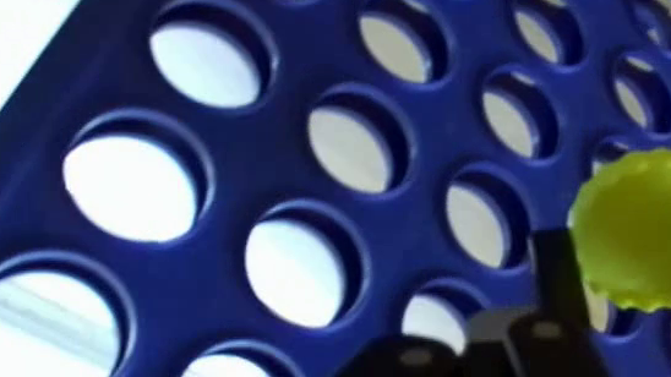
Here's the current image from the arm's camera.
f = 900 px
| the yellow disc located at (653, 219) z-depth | 6 inches |
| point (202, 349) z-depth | 6 inches |
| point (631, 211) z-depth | 6 inches |
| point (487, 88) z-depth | 8 inches |
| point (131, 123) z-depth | 7 inches |
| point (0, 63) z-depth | 22 inches |
